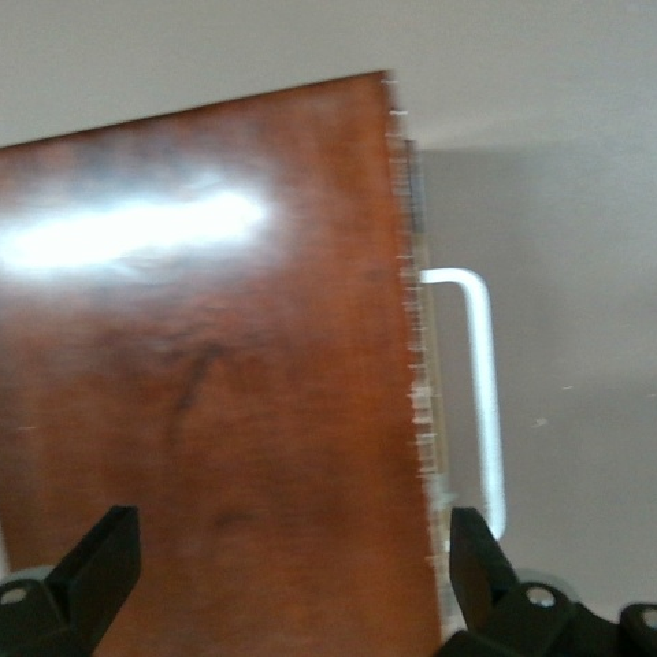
<question>How should the TCP move vertically in its camera image, up or down, to point straight at the drawer at 422,397?</question>
<answer>up</answer>
<question>How far to the side of the end effector does the drawer at 422,397 lie, in m?</question>
<answer>right: 0.054 meters</answer>
<question>In the direction the gripper is pointing, how far off is the drawer at 422,397, in m?</question>
<answer>around 0.086 meters</answer>
